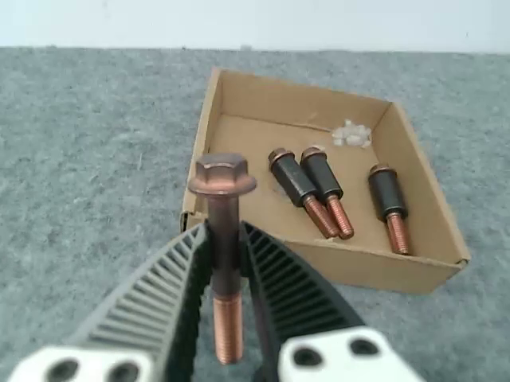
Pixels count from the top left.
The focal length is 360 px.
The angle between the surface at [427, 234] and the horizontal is 82°.
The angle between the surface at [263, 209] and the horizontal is 1°.
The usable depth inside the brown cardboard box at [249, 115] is 4.0 centimeters.
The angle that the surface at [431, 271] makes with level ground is 85°.
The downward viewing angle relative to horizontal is 45°.
